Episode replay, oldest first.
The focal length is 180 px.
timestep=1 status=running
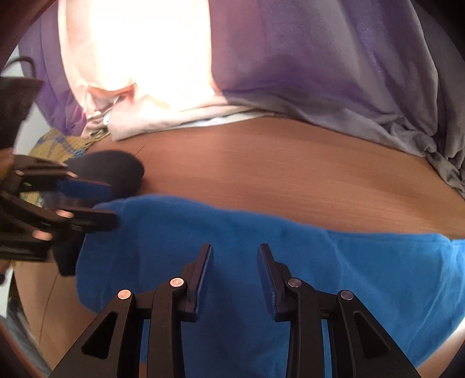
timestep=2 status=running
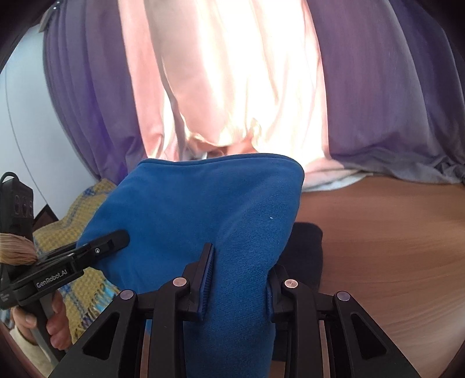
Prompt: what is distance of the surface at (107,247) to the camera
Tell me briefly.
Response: Depth: 135 millimetres.

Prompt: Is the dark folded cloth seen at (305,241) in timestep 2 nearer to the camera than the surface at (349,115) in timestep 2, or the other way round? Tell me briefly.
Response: The dark folded cloth seen at (305,241) in timestep 2 is closer.

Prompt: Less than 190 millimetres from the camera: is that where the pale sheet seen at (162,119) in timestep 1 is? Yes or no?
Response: No

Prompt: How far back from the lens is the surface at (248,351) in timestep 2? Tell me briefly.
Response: It's roughly 69 millimetres from the lens.

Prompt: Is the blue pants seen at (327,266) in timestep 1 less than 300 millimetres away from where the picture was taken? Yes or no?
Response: Yes

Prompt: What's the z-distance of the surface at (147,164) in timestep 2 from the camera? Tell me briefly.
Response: It's about 207 millimetres away.

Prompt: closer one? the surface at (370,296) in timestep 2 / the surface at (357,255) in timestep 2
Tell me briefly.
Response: That's the surface at (370,296) in timestep 2.

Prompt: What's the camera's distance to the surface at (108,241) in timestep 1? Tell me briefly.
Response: I'd say 135 millimetres.

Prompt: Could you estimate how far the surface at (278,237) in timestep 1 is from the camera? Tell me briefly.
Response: About 143 millimetres.

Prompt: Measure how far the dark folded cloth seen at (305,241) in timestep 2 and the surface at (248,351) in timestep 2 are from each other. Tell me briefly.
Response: My estimate is 172 millimetres.

